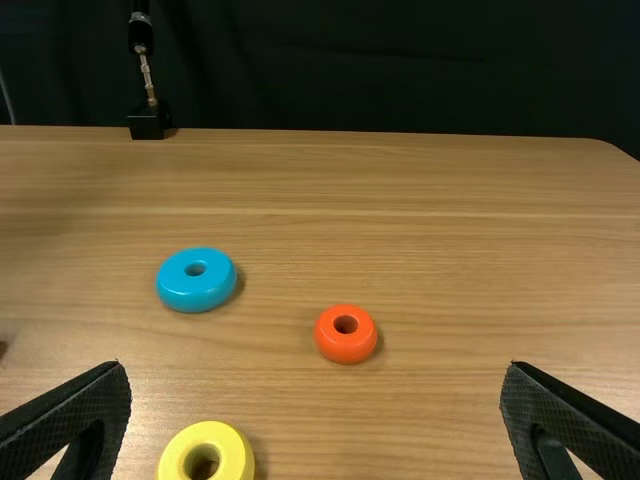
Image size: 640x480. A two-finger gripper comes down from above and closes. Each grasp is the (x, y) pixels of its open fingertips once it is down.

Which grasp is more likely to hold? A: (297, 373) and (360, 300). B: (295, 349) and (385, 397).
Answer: A

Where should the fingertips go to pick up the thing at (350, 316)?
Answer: [[299, 335], [389, 347]]

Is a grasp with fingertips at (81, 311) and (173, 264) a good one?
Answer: No

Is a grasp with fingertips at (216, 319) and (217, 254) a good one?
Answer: Yes

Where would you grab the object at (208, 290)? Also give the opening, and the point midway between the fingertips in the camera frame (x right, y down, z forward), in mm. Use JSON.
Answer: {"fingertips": [[144, 297], [249, 274]], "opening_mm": 84, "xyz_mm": [-94, 36, 316]}

